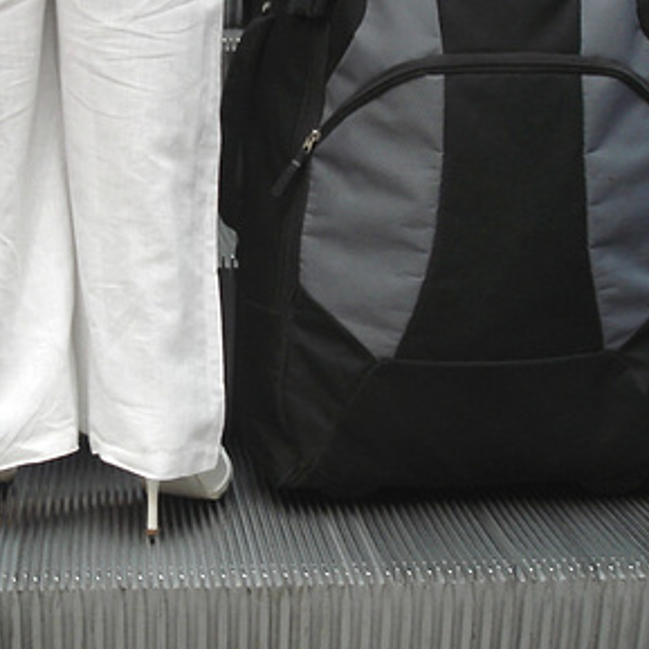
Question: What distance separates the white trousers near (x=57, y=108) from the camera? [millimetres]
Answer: 1436

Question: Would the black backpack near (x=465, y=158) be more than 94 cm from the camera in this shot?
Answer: yes

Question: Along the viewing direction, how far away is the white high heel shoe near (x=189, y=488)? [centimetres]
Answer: 151.0

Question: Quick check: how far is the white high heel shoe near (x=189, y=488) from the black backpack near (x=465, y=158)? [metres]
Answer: 0.434

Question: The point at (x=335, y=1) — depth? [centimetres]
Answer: 147.1

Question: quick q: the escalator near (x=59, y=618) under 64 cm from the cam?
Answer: no

